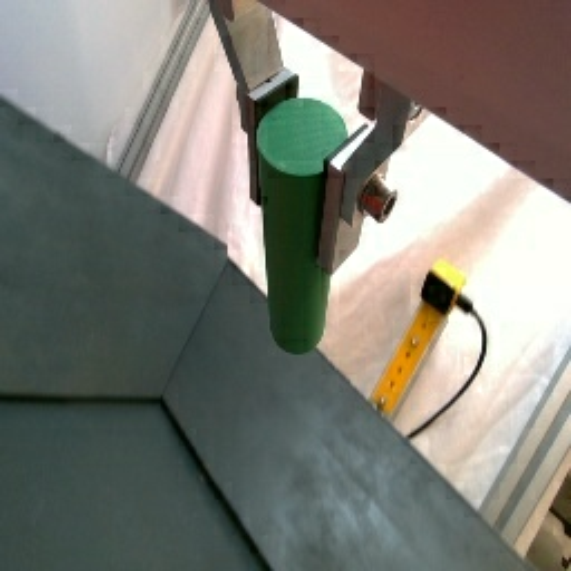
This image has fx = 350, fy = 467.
- Along the viewing direction, how far away is the surface at <45, 137>?
A: 535 millimetres
B: 802 millimetres
C: 357 millimetres
D: 1201 millimetres
- C: 357 millimetres
- depth check: the surface at <34, 331> vs the surface at <404, 427>, which is farther
A: the surface at <404, 427>
B: the surface at <34, 331>
- A: the surface at <404, 427>
- Let me know the depth of the surface at <355, 409>.
A: 459 millimetres
B: 731 millimetres
- A: 459 millimetres
- For this image, determine the depth of the surface at <155, 471>.
A: 359 millimetres
B: 516 millimetres
- A: 359 millimetres
- I want to know how far the surface at <509, 529> is from the camera.
A: 255 millimetres
B: 155 millimetres
C: 417 millimetres
D: 684 millimetres
- C: 417 millimetres
- Depth to the surface at <527, 349>, please.
A: 880 millimetres
B: 471 millimetres
- B: 471 millimetres
